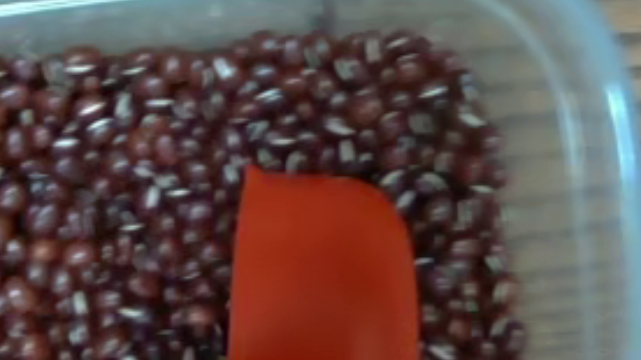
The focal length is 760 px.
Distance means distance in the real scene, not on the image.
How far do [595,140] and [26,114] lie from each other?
5.51 inches

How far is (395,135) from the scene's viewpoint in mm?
158

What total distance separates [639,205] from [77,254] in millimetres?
141

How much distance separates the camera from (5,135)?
0.15 metres

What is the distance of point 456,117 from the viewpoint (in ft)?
0.52

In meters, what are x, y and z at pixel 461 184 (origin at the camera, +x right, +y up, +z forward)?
(0.029, -0.001, 0.160)

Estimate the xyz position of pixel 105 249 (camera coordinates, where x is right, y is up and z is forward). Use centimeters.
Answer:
(-4.5, -1.5, 15.5)

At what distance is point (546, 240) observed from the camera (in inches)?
7.94

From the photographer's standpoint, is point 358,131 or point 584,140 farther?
point 584,140

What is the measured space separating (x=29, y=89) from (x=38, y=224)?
2.7cm

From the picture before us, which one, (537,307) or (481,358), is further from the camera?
(537,307)

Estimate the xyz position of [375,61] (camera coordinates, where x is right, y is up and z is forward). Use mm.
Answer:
(11, 24, 157)

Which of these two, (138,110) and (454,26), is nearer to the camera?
(138,110)

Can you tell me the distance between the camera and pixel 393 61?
0.16m

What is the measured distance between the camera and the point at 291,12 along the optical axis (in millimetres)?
192

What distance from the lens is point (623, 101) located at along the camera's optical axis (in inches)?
7.92

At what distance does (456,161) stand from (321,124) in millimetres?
29

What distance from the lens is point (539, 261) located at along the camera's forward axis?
0.20m

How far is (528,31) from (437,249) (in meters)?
0.07

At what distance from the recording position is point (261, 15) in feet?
0.63
